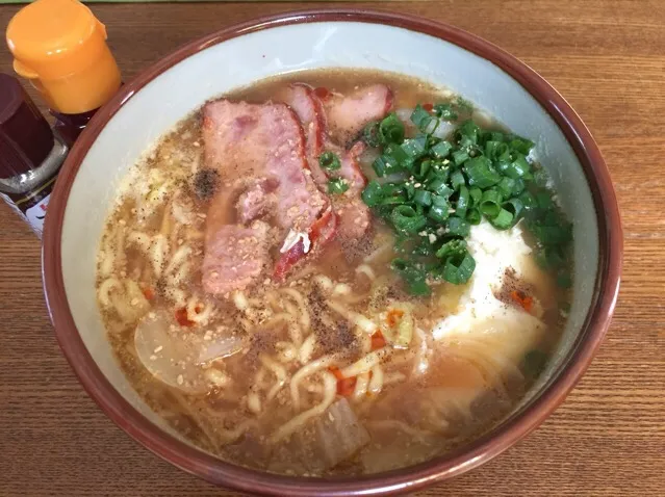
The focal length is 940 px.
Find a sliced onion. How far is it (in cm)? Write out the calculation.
Location: (179, 351)
Edges: (134, 338), (236, 351)
Size in pixels = sqrt((236 - 134)**2 + (351 - 338)**2) = 103 px
Physical size ~ 3.1 cm
Depth = focal length * physical size / size in pixels = 940 * 3.1 / 103 = 28.3 cm
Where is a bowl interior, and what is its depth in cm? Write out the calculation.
Location: (282, 59)
Edges: (78, 176), (548, 118)
Size in pixels = sqrt((548 - 78)**2 + (176 - 118)**2) = 474 px
Physical size ~ 15.7 cm
Depth = focal length * physical size / size in pixels = 940 * 15.7 / 474 = 31.1 cm
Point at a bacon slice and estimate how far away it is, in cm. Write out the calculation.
Location: (244, 181)
Edges: (241, 287), (264, 104)
Size in pixels = sqrt((264 - 241)**2 + (287 - 104)**2) = 184 px
Physical size ~ 6.1 cm
Depth = focal length * physical size / size in pixels = 940 * 6.1 / 184 = 31.2 cm
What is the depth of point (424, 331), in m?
0.284
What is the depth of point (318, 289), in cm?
29.1
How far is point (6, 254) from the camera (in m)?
0.312
